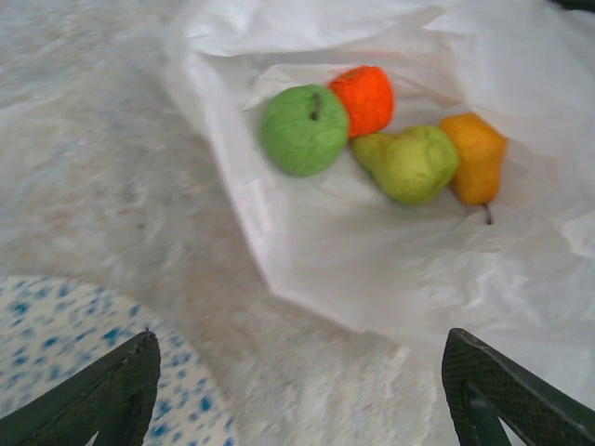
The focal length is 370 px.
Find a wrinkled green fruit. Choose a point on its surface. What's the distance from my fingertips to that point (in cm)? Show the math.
Where the fingertips would meet: pixel (301, 350), depth ≈ 9.6 cm
Wrinkled green fruit: pixel (412, 163), depth ≈ 28.3 cm
Forward = object depth − fingertip depth = 28.3 − 9.6 = 18.7 cm
Right of the fingertips ≈ 8.9 cm
Down from the fingertips ≈ -8.1 cm
Distance = √(forward² + right² + down²) = √(18.7² + 8.9² + (-8.1)²) = 22.2 cm
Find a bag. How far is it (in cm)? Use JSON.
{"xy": [381, 267], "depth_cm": 29.0}
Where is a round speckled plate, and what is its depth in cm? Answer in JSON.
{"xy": [60, 324], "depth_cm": 20.9}
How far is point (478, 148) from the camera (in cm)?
29.7
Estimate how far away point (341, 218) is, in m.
0.304
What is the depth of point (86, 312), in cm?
21.4
